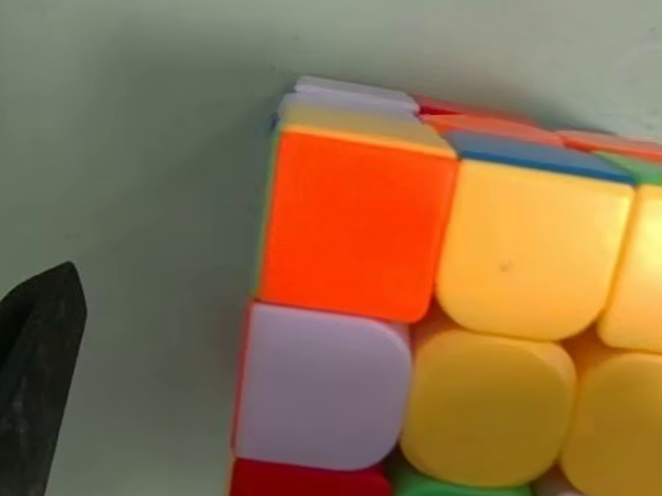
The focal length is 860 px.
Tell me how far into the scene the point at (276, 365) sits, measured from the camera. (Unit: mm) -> Close to 92 millimeters.
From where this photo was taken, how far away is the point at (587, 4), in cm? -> Close to 13.7 centimeters.
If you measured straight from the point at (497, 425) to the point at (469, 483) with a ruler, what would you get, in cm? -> ~0.8 centimeters
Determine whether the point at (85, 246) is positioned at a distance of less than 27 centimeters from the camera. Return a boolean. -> True
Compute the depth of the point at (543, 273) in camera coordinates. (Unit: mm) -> It's roughly 90 millimeters from the lens.
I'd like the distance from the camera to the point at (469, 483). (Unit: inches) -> Somewhere near 3.8 inches.
